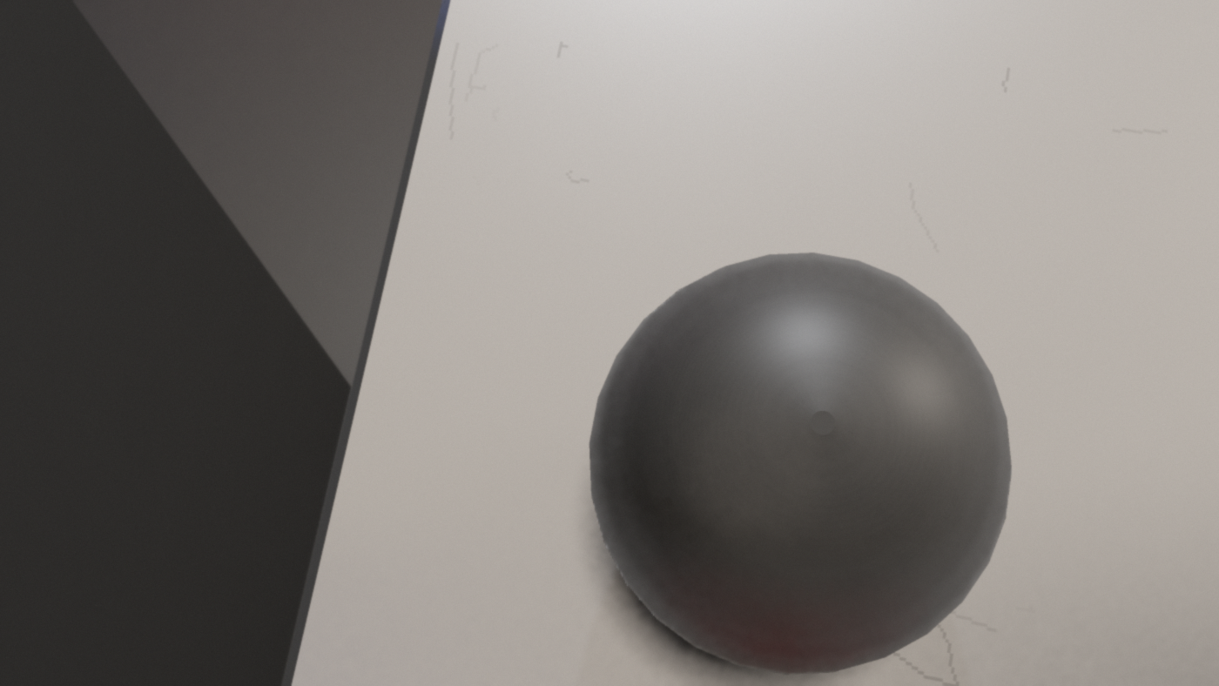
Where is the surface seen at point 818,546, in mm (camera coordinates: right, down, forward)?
(29, 29, 238)

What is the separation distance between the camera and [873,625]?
247 mm

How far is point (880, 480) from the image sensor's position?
0.781ft

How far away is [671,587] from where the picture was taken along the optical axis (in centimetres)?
25.1

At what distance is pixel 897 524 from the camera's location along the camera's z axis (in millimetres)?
239

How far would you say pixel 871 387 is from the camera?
0.788ft

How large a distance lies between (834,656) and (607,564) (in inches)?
2.33

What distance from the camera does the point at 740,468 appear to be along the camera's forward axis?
0.785ft

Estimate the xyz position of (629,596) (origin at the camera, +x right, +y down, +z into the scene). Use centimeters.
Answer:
(0.4, 4.5, 29.9)

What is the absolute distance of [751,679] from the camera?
29.5 cm

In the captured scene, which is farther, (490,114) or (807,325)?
(490,114)

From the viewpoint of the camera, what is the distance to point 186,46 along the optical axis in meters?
1.329

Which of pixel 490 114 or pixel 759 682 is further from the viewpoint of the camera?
pixel 490 114

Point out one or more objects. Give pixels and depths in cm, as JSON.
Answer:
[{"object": "ball", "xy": [800, 463], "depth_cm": 23.7}]

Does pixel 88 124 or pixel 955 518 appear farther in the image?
pixel 88 124

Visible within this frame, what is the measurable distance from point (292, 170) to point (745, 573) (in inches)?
43.63

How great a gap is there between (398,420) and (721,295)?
0.078 m

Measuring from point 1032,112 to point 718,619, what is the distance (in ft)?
0.416
